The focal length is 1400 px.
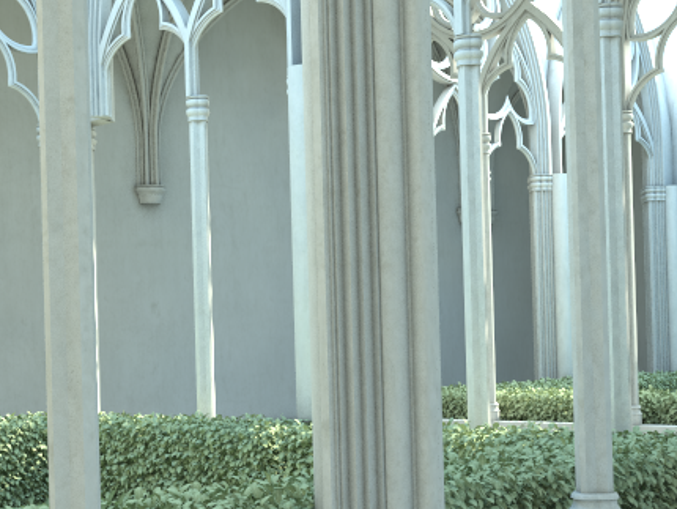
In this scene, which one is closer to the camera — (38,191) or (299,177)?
(299,177)

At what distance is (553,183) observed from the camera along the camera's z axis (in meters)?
21.9

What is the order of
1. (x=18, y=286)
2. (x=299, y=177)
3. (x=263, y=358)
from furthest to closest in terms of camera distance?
1. (x=263, y=358)
2. (x=18, y=286)
3. (x=299, y=177)

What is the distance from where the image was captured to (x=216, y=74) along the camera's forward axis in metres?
22.8

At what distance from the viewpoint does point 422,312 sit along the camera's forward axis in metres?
5.92

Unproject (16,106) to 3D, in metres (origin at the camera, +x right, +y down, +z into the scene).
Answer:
(-4.62, -2.13, 19.86)

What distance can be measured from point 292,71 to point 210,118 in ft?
33.6

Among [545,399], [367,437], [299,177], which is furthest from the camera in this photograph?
[545,399]

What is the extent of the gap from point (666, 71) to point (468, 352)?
15.5 metres

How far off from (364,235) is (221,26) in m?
17.5

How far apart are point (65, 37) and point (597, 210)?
11.1 feet

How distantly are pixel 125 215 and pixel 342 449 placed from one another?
15745mm

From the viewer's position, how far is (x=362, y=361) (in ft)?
19.4

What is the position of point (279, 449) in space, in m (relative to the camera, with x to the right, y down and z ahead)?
(-0.49, 1.61, 11.49)

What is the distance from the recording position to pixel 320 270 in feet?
19.4

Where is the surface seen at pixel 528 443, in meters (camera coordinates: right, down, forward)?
(1.31, 1.31, 9.79)

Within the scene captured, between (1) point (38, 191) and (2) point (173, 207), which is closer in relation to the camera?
(1) point (38, 191)

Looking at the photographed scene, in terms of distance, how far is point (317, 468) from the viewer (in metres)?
6.19

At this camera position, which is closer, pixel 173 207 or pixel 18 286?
pixel 18 286

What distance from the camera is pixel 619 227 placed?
1064 centimetres

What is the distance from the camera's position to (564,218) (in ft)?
71.8

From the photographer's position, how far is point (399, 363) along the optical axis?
19.4 ft

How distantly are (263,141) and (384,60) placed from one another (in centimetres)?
1761
